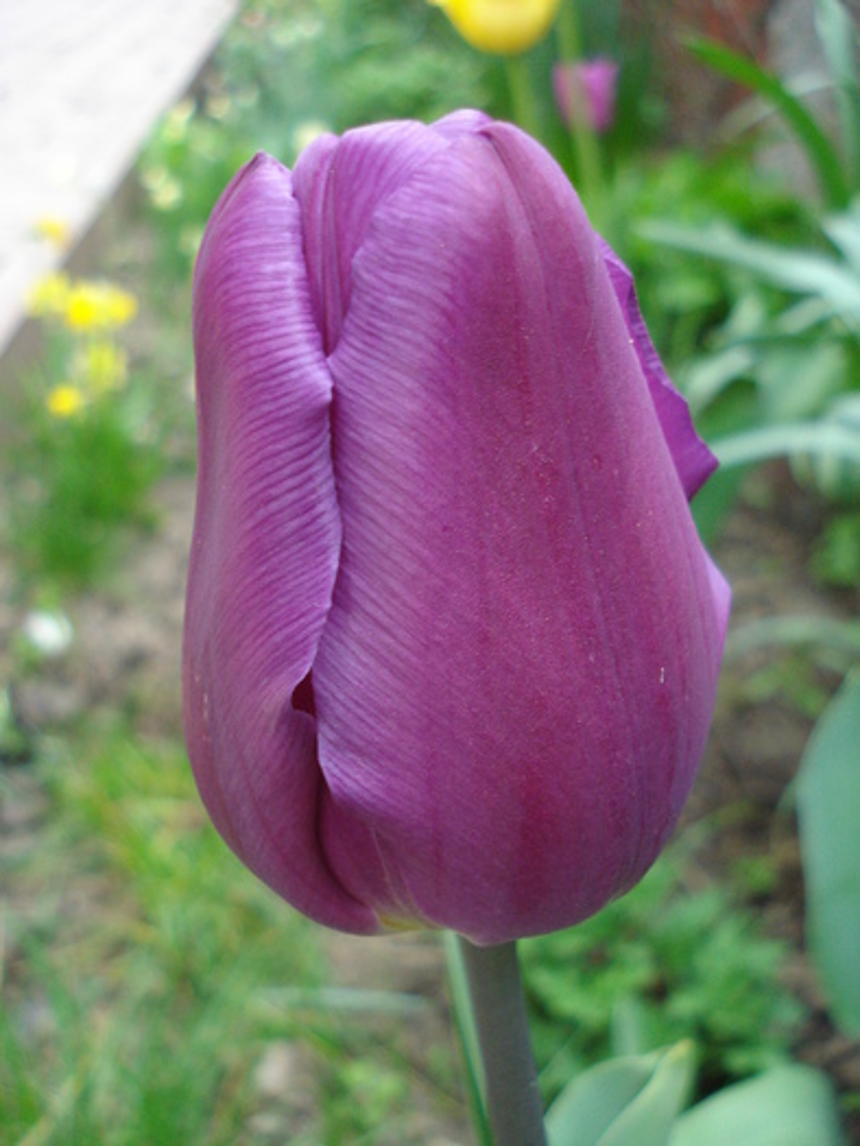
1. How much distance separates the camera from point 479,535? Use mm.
~138 mm
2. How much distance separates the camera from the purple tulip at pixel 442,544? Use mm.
~138 mm
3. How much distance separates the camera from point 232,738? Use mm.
~145 mm
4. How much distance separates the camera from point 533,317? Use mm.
~137 mm
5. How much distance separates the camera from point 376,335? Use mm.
~138 mm
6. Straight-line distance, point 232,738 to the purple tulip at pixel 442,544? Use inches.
~0.9 in
